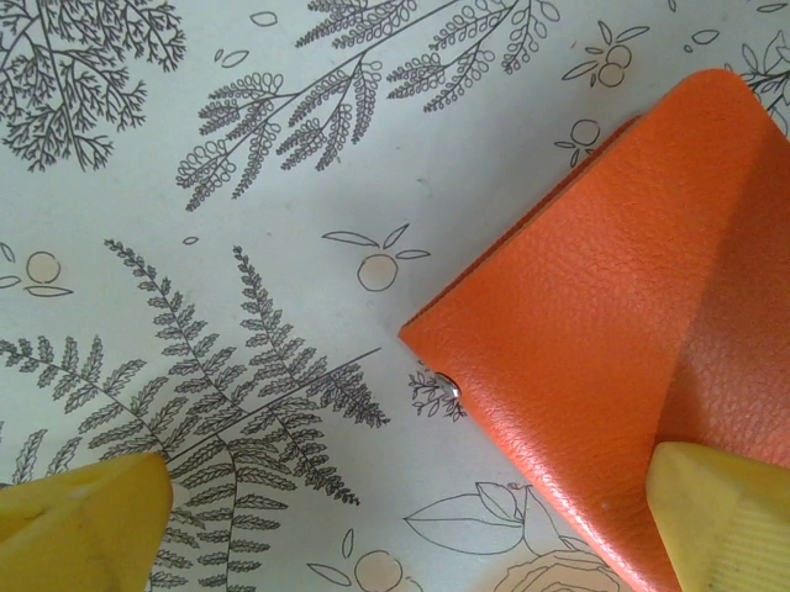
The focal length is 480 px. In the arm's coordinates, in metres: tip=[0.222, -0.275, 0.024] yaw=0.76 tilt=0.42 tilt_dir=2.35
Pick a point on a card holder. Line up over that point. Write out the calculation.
Card holder: pixel (617, 358)
Where the gripper would land: (408, 452)
Gap right in the image ≈ 0.038 m
Gap up in the image ≈ 0.023 m
Image right, in the arm's axes = (cos(yaw), sin(yaw)) = (cos(0.76), sin(0.76)) = (0.725, 0.689)
Image up, in the arm's axes = (-sin(yaw), cos(yaw)) = (-0.689, 0.725)
Move = gap right × image right + gap up × image up = 0.038 × (0.725, 0.689) + 0.023 × (-0.689, 0.725) = (0.012, 0.043) m
Target = tip + move = (0.222, -0.275) + (0.012, 0.043) = (0.234, -0.232) m
Length of the move = √(0.012² + 0.043²) = 0.045 m
Already lined up (within 0.02 m)? 0.045 ≥ 0.02, so no
